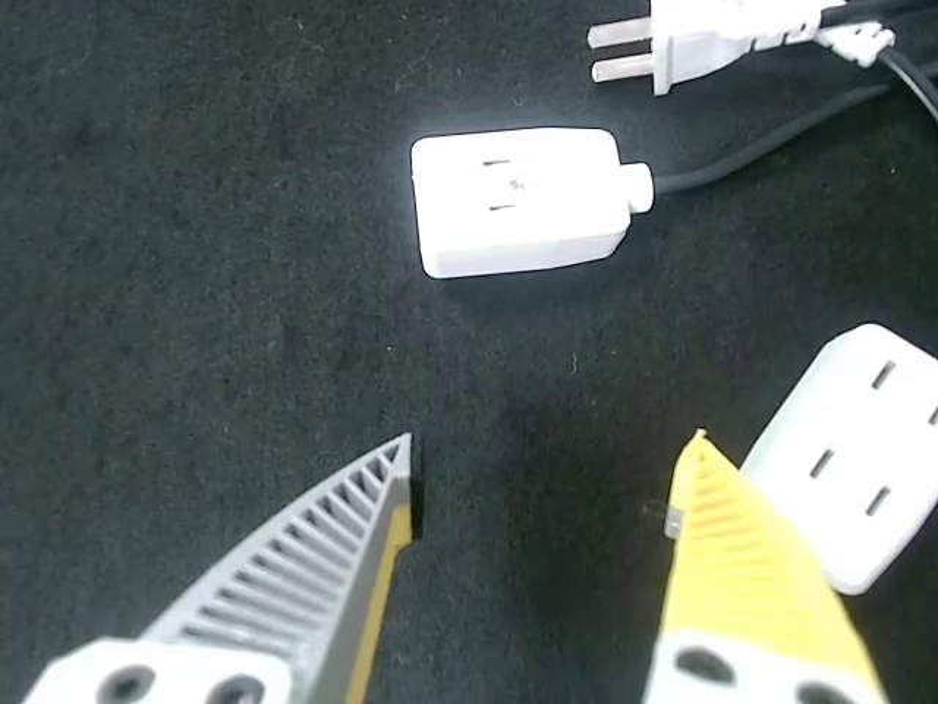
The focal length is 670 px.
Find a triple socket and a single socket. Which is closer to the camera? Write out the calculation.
Triple socket: at (858, 456), depth ~ 13.0 cm
Single socket: at (513, 201), depth ~ 15.3 cm
Compare the depths: 13.0 < 15.3
Closer to the camera: triple socket
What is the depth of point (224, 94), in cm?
19.8
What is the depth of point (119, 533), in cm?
16.9
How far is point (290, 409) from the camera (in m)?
0.17
